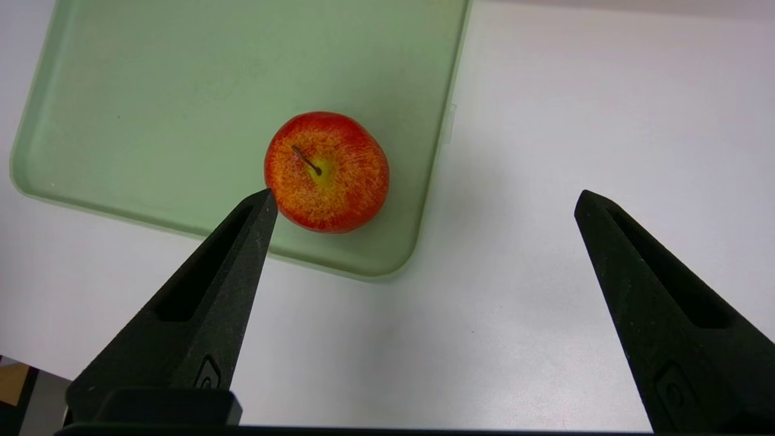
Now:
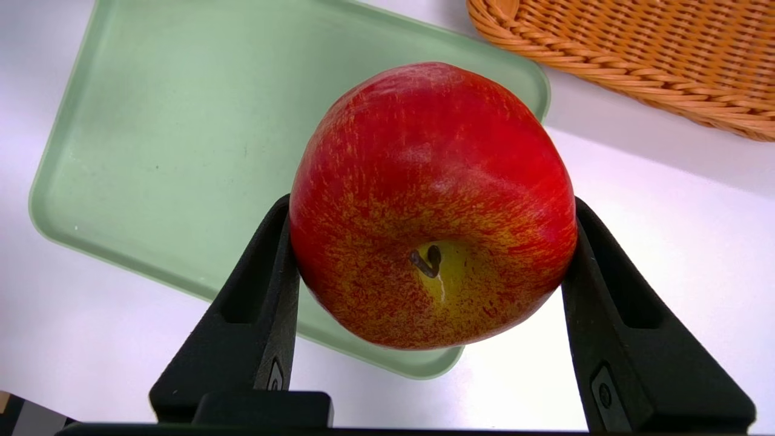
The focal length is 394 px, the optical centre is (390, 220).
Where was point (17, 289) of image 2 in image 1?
[7, 251]
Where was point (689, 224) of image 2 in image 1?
[665, 63]
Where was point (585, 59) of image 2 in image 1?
out of view
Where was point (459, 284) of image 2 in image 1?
moved
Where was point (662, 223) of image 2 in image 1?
[632, 68]
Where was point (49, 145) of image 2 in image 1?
[26, 112]
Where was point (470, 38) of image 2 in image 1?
out of view
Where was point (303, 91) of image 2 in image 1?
[242, 18]
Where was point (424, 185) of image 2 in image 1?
moved
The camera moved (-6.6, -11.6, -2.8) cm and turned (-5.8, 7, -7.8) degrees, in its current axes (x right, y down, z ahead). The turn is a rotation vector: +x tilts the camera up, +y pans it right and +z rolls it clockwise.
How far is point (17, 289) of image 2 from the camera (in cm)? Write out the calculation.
Same point in image 1: (7, 251)
Lens distortion: small
Corrected for the turn = (7, 251) rotated by (5.8, -7, 7.8) degrees = (-100, 149)
Parallax in y = 149 - 289 = -140 px
Pixels from centre = 149 - 220 = -71 px
Depth = (focal length * move down - pixels from centre * move ahead) / parallax = (394 * (-11.6) - (-71) * (-2.8)) / (-140) = (-4570.4 - 198.8) / (-140) = -4769.2 / (-140) = 34.1 cm
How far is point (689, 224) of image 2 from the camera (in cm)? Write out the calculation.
Same point in image 1: (665, 63)
Lens distortion: small
Corrected for the turn = (665, 63) rotated by (5.8, -7, 7.8) degrees = (628, 64)
Parallax in y = 64 - 224 = -160 px
Pixels from centre = 64 - 220 = -156 px
Depth = (focal length * move down - pixels from centre * move ahead) / parallax = (394 * (-11.6) - (-156) * (-2.8)) / (-160) = (-4570.4 - 436.8) / (-160) = -5007.2 / (-160) = 31.3 cm
